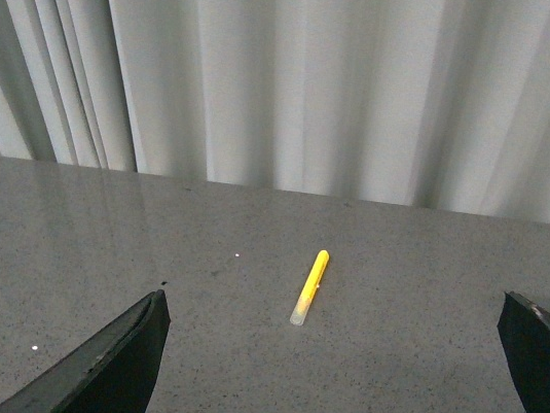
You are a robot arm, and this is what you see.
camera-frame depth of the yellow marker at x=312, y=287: The distance from the camera to the yellow marker at x=312, y=287 is 0.491 m.
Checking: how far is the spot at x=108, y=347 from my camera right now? In this image, the depth of the spot at x=108, y=347 is roughly 0.077 m.
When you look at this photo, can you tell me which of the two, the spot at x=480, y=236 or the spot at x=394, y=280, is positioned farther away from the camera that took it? Between the spot at x=480, y=236 and the spot at x=394, y=280, the one lying at greater depth is the spot at x=480, y=236.
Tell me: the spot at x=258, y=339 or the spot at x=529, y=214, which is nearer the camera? Comparing the spot at x=258, y=339 with the spot at x=529, y=214, the nearer to the camera is the spot at x=258, y=339.
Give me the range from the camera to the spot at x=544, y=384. Along the camera's viewing axis, the spot at x=544, y=384 is 0.081 m out.
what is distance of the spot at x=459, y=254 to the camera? Along the camera's viewing axis, the spot at x=459, y=254 is 0.571 m out.
